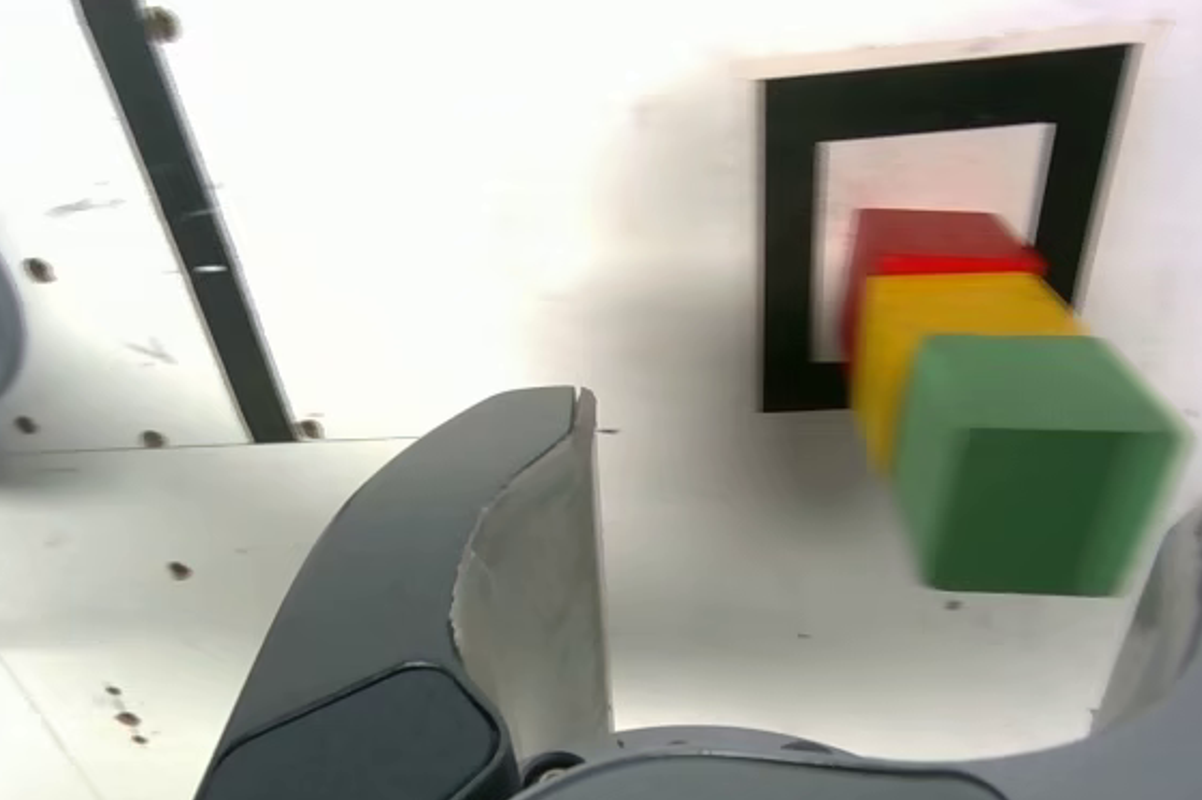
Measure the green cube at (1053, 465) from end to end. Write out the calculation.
True span ≈ 5.3 cm
Edges: (895, 465), (1172, 465)
Span in the image = 1172 − 895 = 277 px
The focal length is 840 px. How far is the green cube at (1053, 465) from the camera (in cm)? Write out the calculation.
Distance from the camera = focal length × true span / span in the image = 840 × 5.3 / 277 = 16.1 cm
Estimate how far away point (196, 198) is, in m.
0.266
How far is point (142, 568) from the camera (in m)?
0.361
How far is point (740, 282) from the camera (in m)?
0.265
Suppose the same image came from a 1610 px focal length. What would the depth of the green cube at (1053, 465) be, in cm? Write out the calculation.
Distance from the camera = focal length × true span / span in the image = 1610 × 5.3 / 277 = 30.8 cm
